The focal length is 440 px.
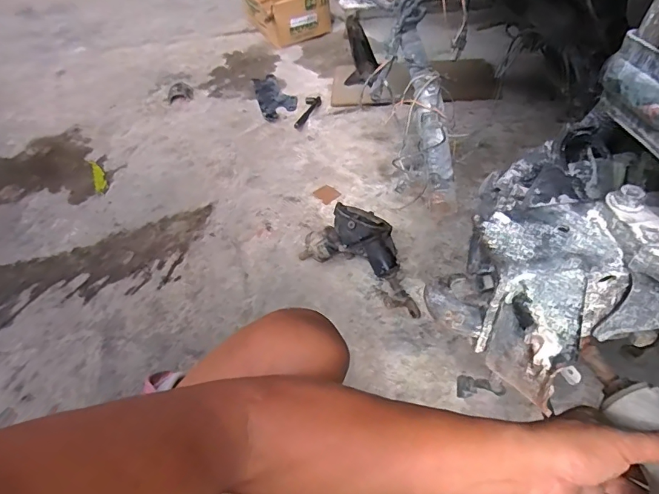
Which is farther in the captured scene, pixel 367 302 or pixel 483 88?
pixel 483 88

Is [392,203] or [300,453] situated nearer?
[300,453]

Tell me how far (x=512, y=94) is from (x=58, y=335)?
1.341 m

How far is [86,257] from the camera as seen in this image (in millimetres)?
1009

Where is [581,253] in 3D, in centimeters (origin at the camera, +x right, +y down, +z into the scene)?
(17.8, 0.5, 31.2)

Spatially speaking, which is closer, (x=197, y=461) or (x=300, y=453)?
(x=197, y=461)

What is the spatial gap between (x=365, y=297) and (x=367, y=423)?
21.82 inches

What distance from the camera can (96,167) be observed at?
122.7cm

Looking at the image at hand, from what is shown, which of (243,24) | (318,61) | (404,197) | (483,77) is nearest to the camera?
(404,197)

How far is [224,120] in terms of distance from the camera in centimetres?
135.0

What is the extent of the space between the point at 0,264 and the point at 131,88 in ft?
2.605

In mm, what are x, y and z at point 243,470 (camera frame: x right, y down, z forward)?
(-57, 149, 294)

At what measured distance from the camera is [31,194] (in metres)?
1.169

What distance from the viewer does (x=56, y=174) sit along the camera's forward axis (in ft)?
3.990

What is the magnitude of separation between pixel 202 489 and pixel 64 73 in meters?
1.828

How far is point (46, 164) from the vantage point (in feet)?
4.102

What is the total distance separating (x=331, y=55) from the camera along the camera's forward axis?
5.256 ft

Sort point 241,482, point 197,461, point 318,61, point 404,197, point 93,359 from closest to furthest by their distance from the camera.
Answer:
point 197,461
point 241,482
point 93,359
point 404,197
point 318,61

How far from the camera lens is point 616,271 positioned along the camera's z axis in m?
0.315

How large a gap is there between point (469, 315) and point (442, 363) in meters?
0.458

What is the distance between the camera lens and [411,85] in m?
0.789

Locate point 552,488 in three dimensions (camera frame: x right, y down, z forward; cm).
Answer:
(16.7, 18.1, 33.0)

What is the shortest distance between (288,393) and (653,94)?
281 millimetres
